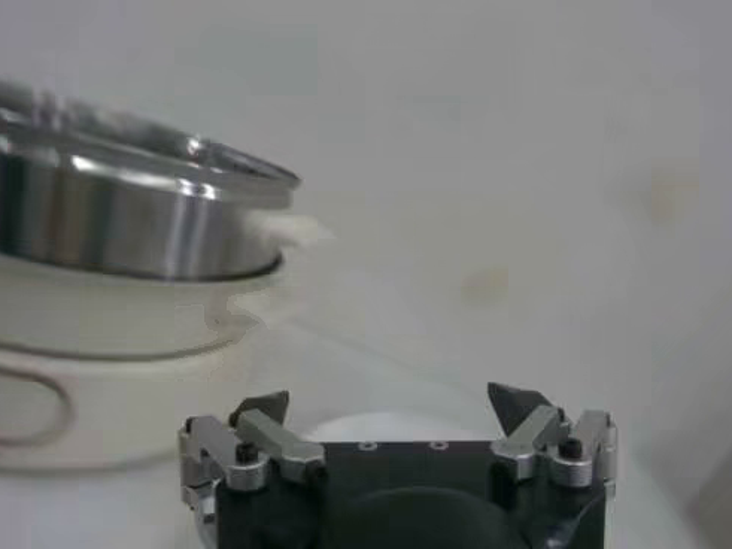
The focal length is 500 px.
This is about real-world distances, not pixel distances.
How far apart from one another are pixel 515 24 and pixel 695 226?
30.9 cm

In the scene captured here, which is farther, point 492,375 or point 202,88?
point 492,375

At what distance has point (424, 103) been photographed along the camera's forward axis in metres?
0.614

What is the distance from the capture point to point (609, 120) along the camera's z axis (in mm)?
556

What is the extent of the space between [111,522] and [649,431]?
1.906ft

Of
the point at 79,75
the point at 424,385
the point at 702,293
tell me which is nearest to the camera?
the point at 79,75

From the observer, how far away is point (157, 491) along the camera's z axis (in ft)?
1.023

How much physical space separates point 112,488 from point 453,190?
1.553ft

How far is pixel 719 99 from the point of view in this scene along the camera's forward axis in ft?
1.720

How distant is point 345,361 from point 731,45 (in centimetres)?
55.5

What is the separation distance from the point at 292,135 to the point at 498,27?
0.906 ft

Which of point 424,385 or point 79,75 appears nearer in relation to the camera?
point 79,75

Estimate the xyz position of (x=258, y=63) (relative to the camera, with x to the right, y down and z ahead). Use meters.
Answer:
(-0.121, -0.238, 0.560)

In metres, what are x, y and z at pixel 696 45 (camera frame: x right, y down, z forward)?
(0.353, -0.244, 0.522)

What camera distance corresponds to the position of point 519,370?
2.041 ft

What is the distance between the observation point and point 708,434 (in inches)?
22.53

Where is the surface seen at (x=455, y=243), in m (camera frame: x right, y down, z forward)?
(0.113, -0.038, 0.622)

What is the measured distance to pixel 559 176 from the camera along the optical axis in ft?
1.896

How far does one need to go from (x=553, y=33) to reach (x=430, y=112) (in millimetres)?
163

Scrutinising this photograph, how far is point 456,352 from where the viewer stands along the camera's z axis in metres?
0.640

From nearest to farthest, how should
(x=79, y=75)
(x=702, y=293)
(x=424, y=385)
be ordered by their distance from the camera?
(x=79, y=75) → (x=702, y=293) → (x=424, y=385)

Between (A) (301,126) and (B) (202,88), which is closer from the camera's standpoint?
(B) (202,88)

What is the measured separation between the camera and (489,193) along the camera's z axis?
603 mm
